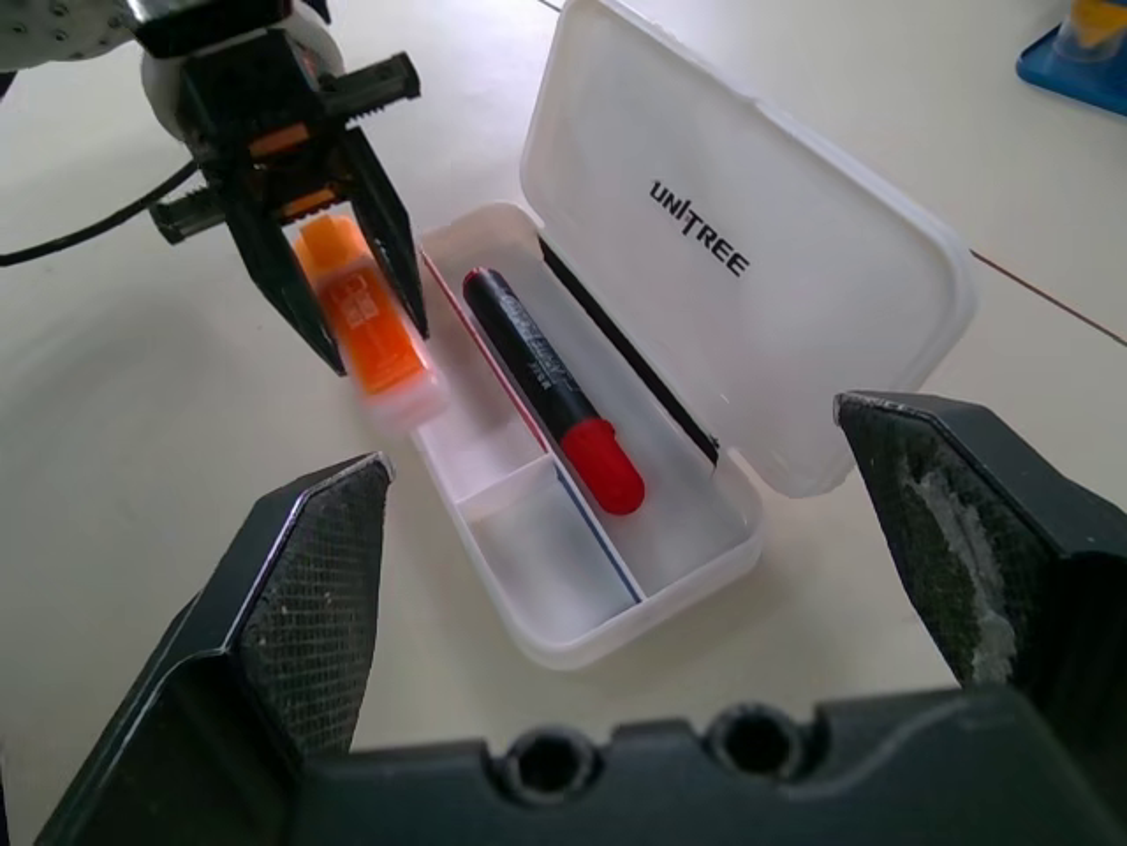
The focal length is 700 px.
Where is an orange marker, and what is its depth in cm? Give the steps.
Position in the image: (393, 371)
Edges: (337, 339), (399, 304)
Size in pixels = sqrt((399 - 337)^2 + (339 - 304)^2) = 71 px
True size: about 2.3 cm
Distance = focal length * true size / size in pixels = 700 * 2.3 / 71 = 22.7 cm
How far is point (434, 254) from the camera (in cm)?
31.9
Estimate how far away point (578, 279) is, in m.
0.282
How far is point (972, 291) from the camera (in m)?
0.160
